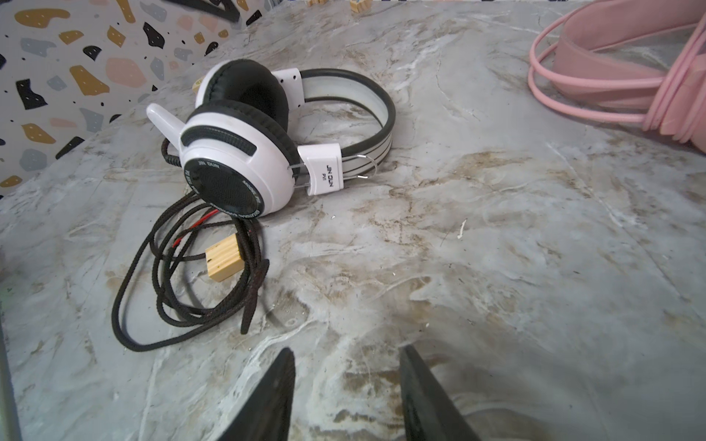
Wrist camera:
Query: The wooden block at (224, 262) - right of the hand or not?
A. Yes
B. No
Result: B
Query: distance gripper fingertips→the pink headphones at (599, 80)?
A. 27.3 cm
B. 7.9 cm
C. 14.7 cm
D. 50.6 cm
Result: A
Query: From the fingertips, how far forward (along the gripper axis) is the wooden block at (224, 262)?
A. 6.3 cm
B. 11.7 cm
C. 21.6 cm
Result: B
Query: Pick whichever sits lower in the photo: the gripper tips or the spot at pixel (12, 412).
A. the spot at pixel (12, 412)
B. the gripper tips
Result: A
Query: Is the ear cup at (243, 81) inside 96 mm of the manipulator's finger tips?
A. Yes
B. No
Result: B
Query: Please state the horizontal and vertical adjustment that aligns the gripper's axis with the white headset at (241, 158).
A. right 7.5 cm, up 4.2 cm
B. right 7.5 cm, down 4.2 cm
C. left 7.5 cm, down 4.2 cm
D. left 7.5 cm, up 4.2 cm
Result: D
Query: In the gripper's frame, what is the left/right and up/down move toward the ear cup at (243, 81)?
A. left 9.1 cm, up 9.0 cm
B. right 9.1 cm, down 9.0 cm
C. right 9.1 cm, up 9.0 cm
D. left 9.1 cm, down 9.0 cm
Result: A
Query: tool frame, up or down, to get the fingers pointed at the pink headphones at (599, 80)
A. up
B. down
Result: A
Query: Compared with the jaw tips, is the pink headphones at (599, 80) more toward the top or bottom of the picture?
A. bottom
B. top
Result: B
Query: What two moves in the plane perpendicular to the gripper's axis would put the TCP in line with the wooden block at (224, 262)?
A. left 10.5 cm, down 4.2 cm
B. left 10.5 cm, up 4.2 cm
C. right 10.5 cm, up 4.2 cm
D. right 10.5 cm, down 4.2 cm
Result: A
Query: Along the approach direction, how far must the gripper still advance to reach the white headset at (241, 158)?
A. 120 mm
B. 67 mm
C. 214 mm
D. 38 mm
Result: A
